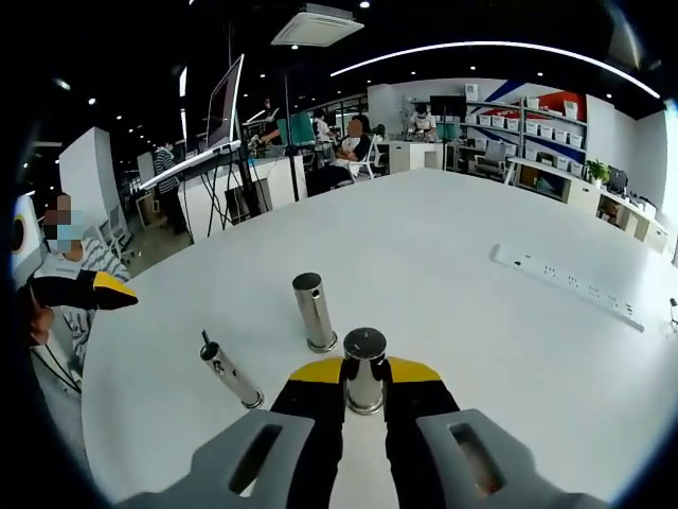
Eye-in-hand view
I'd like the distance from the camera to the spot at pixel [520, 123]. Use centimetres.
285.0 cm
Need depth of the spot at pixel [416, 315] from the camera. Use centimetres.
19.6 cm
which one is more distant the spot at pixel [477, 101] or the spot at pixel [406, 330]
the spot at pixel [477, 101]
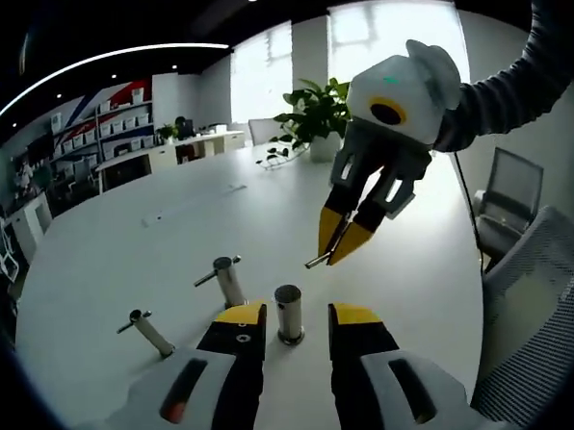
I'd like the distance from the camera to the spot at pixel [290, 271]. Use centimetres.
25.6 cm
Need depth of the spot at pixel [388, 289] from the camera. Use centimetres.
21.5 cm
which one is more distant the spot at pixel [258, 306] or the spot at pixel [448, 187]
the spot at pixel [448, 187]
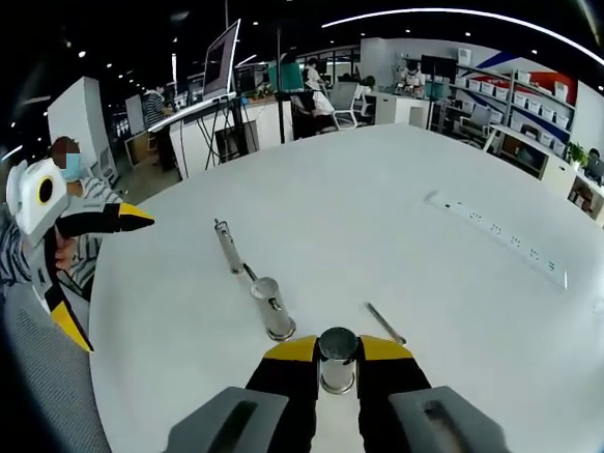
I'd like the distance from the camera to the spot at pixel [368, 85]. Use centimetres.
397.9 cm
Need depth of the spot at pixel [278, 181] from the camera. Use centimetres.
41.5 cm
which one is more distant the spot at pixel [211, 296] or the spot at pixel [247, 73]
the spot at pixel [247, 73]
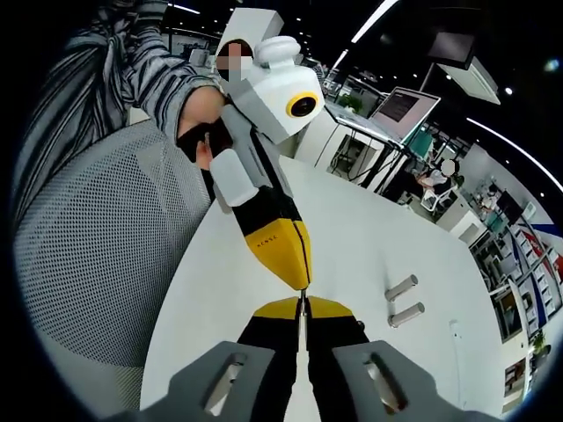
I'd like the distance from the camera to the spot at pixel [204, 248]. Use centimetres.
23.6 cm
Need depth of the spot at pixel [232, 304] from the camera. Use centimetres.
19.7 cm
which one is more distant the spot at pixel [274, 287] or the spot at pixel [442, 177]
the spot at pixel [442, 177]
